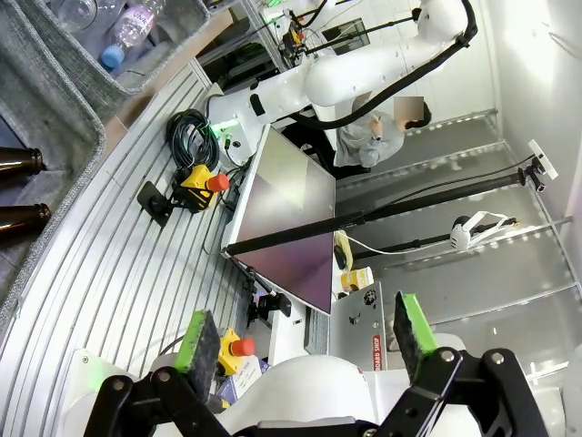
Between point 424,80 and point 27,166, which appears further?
point 424,80

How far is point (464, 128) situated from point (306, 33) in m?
2.138

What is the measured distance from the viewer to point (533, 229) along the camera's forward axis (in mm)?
2291

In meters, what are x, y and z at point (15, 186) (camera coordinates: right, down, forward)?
(-0.272, -0.037, 0.241)

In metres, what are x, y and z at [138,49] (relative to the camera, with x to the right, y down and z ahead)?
(-0.244, -0.277, 0.436)

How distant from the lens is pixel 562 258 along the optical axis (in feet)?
6.715

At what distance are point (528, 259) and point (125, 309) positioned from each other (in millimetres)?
2805

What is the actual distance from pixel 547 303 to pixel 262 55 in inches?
112.79

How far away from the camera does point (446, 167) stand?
310.1cm

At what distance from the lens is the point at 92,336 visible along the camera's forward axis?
416mm

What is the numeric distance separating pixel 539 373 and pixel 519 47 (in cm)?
255.4

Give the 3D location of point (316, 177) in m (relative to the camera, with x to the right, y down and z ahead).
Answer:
(0.088, -0.167, 1.194)

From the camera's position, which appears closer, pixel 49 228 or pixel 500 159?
pixel 49 228

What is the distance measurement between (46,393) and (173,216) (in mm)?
435

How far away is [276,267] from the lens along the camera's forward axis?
0.824 metres

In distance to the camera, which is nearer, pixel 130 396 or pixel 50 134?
pixel 130 396

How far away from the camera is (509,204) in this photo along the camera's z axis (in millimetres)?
2518

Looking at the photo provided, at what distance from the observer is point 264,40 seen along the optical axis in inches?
64.93

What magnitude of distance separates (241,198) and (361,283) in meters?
0.562

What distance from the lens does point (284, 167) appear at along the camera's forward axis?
1.067 metres

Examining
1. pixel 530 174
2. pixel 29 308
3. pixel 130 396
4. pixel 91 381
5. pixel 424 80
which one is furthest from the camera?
pixel 424 80

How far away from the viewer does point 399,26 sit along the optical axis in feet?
8.542

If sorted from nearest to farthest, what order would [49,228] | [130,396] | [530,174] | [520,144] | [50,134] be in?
[130,396], [49,228], [50,134], [530,174], [520,144]
